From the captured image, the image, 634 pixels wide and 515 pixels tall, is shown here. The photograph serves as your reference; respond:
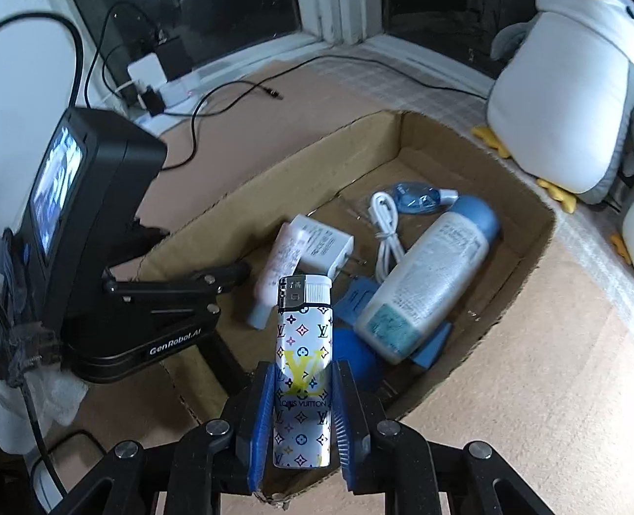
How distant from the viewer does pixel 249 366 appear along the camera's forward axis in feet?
0.632

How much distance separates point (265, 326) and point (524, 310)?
0.669 ft

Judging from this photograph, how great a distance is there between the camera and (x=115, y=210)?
86 mm

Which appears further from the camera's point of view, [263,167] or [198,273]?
[263,167]

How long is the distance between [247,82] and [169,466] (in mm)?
486

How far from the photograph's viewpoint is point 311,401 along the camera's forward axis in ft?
0.345

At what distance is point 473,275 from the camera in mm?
192

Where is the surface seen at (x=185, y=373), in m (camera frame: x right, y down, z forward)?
(-0.074, 0.064, 0.151)

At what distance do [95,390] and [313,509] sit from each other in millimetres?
204

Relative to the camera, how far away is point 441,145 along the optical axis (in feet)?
0.776

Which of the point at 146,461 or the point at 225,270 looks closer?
the point at 146,461

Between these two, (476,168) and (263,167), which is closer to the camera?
(476,168)

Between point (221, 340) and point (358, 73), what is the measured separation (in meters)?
0.432

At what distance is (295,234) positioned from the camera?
197mm

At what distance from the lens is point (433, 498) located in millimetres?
46

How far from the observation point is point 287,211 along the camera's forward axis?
24.0 cm

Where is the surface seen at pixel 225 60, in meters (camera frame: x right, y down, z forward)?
(-0.152, -0.350, 0.431)

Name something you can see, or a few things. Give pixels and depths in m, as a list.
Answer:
- cardboard box (532,241): 0.198 m
- patterned lighter (303,368): 0.109 m
